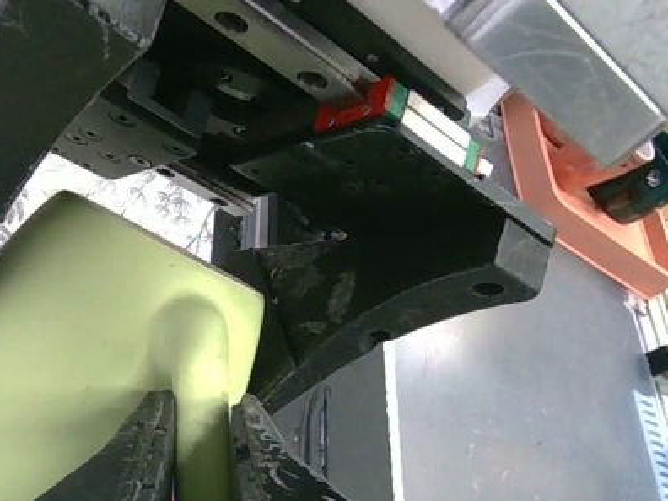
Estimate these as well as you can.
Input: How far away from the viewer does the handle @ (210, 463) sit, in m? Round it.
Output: About 0.13 m.
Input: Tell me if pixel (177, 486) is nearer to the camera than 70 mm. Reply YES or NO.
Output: NO
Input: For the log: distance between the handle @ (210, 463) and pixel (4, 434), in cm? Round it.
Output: About 4 cm apart.
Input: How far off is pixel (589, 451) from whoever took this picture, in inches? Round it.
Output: It's 27 in away.
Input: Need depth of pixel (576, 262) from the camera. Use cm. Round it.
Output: Maybe 85 cm.
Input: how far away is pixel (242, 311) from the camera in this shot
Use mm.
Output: 160 mm, roughly.
